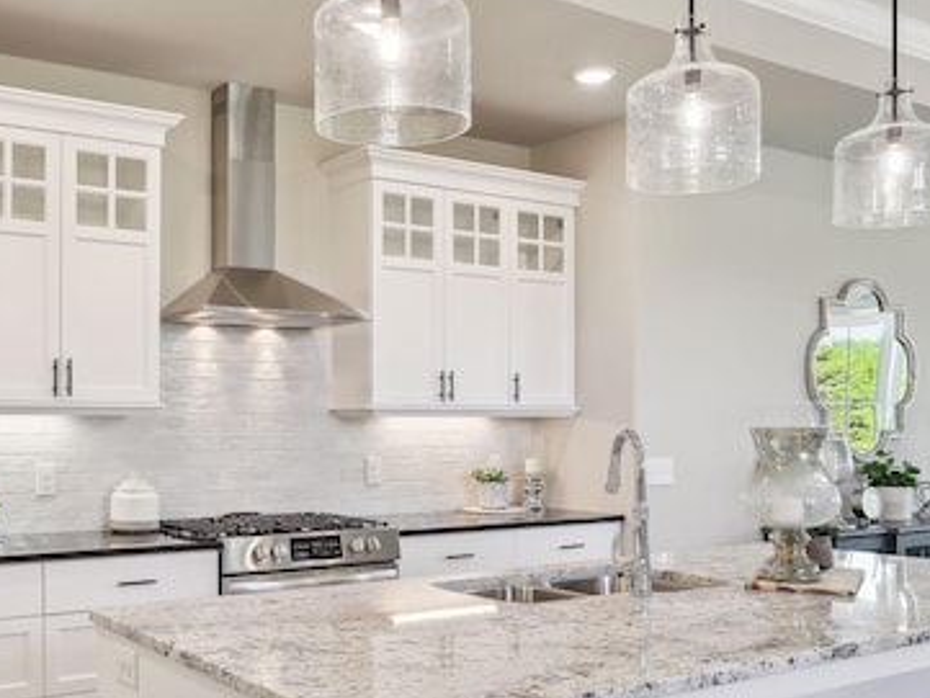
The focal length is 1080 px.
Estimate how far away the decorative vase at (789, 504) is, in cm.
261.3
